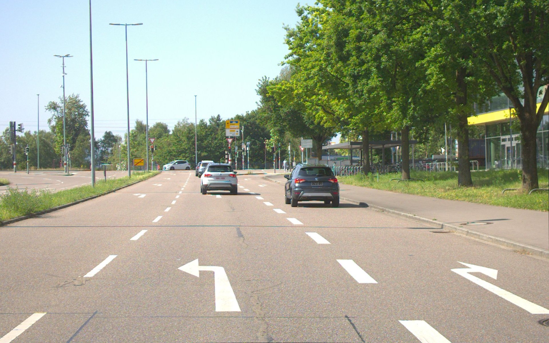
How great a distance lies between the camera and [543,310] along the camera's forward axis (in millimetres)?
10146

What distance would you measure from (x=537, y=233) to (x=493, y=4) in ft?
45.2

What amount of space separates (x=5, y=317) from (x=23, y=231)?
11.6m

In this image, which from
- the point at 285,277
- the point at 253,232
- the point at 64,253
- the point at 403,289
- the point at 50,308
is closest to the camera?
the point at 50,308

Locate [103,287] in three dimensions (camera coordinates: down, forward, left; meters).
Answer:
(1.41, 11.61, 2.00)

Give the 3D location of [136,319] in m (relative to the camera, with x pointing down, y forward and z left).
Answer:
(1.43, 9.29, 1.29)

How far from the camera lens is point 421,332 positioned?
8685 mm

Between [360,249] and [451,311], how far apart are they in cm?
691

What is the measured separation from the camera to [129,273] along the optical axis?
12949 mm

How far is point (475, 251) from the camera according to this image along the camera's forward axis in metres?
17.0

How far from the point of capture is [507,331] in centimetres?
889

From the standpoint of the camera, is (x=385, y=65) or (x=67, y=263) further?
(x=385, y=65)

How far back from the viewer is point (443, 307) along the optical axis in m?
10.2

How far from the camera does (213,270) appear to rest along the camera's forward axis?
13.6 metres

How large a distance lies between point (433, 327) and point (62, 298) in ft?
13.6

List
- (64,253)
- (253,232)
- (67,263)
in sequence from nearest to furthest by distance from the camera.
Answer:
(67,263)
(64,253)
(253,232)

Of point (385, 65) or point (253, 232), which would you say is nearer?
point (253, 232)

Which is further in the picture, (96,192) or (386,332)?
(96,192)

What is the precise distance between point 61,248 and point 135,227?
509cm

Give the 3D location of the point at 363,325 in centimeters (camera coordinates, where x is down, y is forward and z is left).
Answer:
(146, 914, -85)

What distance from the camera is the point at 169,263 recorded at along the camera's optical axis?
14.4 meters

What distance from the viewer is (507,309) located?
10222 millimetres

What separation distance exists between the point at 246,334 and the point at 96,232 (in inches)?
492
